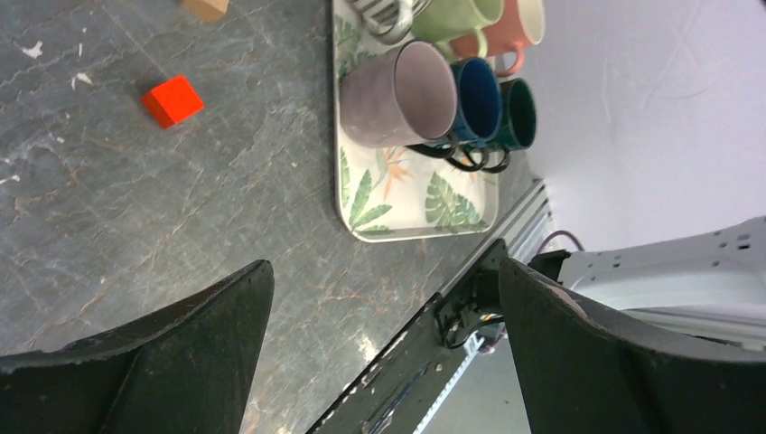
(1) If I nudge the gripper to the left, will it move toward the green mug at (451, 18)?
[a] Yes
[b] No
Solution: b
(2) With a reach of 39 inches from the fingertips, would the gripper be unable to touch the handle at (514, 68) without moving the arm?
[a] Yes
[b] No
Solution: b
